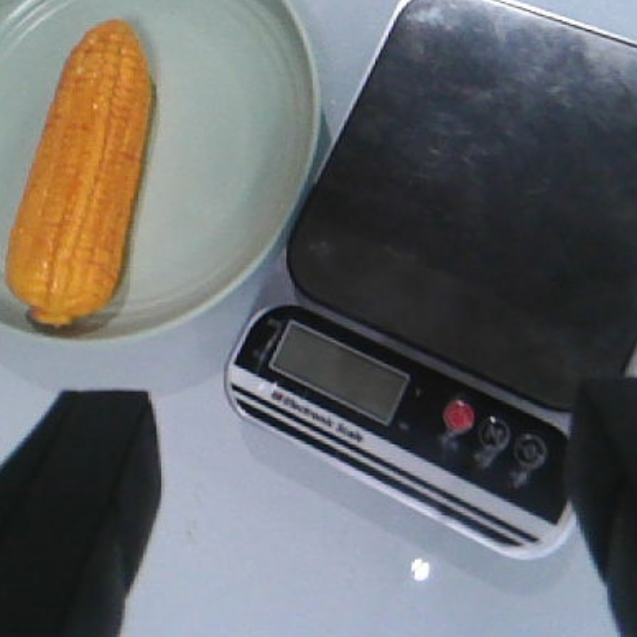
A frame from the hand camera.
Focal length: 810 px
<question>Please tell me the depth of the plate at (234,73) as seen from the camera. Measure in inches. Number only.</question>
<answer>14.7</answer>
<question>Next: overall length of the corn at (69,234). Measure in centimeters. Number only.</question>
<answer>13.4</answer>
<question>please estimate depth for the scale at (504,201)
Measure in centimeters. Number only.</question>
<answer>31.0</answer>
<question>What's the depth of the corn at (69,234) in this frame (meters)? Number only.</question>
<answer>0.335</answer>
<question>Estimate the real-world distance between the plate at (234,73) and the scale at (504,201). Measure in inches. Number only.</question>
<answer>5.6</answer>
